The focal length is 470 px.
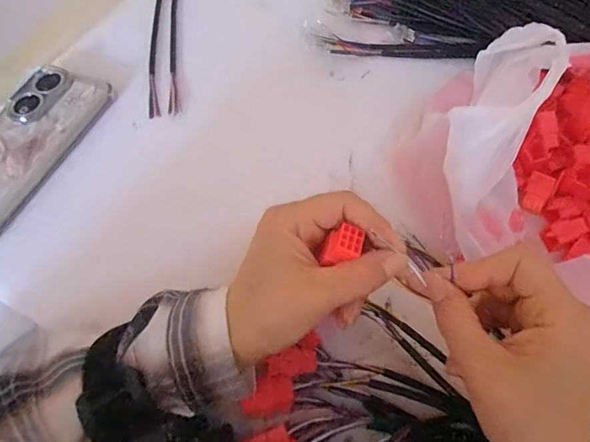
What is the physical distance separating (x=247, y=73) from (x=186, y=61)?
0.063 metres

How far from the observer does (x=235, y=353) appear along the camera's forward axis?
0.255m

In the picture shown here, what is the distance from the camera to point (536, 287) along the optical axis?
0.212 m

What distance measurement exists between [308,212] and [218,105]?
21.1 cm

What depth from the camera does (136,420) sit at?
275 mm

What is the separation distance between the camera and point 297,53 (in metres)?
0.441

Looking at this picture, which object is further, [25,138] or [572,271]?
[25,138]

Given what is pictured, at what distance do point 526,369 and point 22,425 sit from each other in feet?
0.861

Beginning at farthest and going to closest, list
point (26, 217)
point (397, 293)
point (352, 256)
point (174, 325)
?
point (26, 217), point (397, 293), point (174, 325), point (352, 256)

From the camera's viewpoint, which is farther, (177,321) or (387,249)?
(177,321)

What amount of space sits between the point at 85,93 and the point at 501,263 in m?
0.374

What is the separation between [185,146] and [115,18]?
0.595 feet

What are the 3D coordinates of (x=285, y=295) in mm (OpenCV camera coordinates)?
(-3, 37, 248)

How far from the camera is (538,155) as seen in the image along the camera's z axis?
1.143 ft

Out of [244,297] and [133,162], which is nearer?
[244,297]

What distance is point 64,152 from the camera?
0.410 meters

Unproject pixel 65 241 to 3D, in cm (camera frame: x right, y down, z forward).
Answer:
(-17.2, 1.3, 38.3)

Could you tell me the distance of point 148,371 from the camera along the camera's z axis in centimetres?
26.7

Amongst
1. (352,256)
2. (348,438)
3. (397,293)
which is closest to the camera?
(352,256)

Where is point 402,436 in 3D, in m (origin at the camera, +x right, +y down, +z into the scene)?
(0.065, 0.126, 0.282)

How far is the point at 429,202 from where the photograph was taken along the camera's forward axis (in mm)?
342

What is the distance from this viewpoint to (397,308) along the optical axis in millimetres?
340

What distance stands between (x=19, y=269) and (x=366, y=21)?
0.369m
